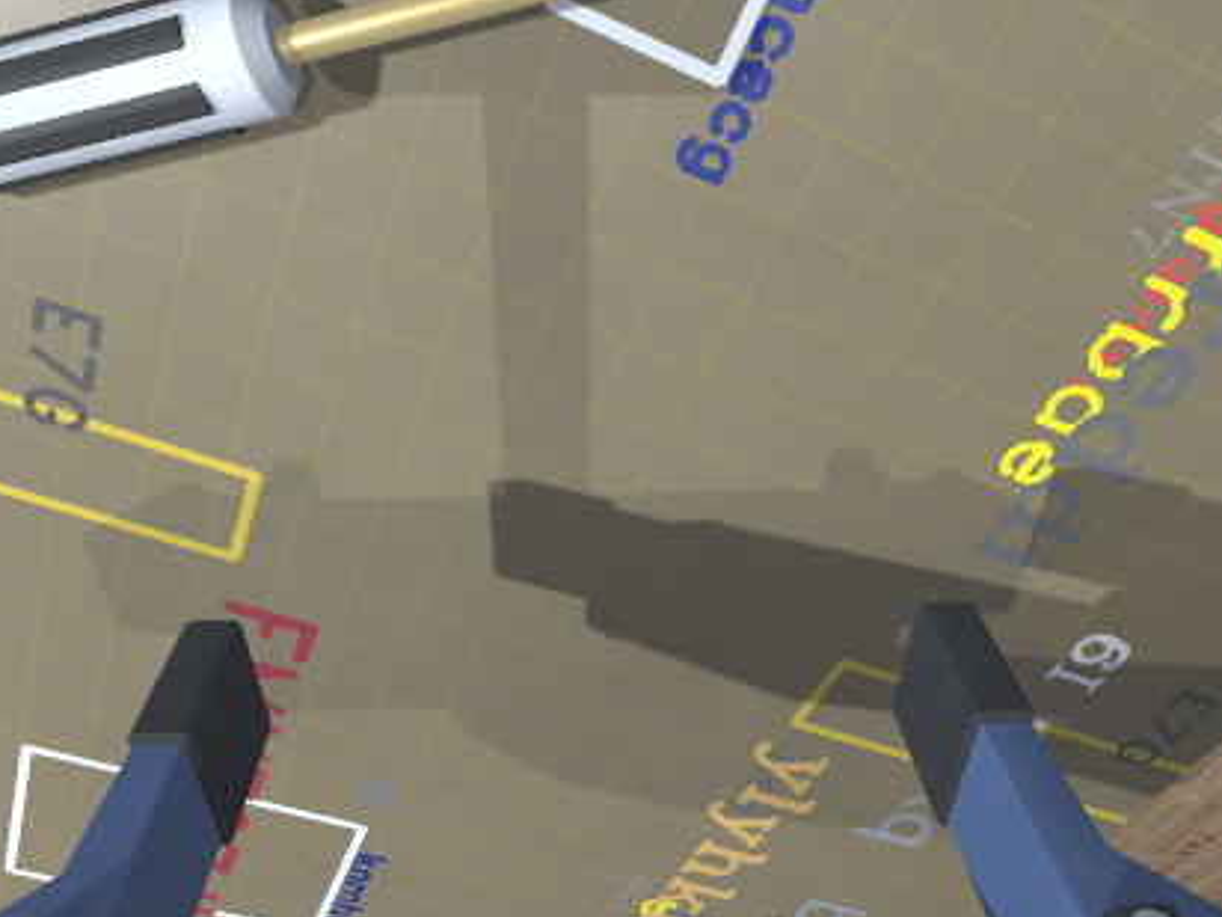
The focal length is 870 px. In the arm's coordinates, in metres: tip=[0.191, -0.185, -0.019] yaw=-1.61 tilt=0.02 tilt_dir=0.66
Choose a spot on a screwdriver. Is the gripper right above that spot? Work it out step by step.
Screwdriver: pixel (218, 60)
Where the gripper would land: (579, 477)
Offset right in the image: about -0.046 m
Offset up in the image: about 0.079 m
Image right, in the arm's axes = (cos(yaw), sin(yaw)) = (cos(-1.61), sin(-1.61)) = (-0.039, -0.999)
Image up, in the arm's axes = (-sin(yaw), cos(yaw)) = (0.999, -0.039)
Move = offset right * image right + offset up * image up = -0.046 * (-0.039, -0.999) + 0.079 * (0.999, -0.039) = (0.081, 0.043) m
Target = tip + move = (0.191, -0.185) + (0.081, 0.043) = (0.272, -0.142) m
Length of the move = sqrt(0.081^2 + 0.043^2) = 0.092 m
Lined up (within 0.02 m)? 0.092 >= 0.02, so no
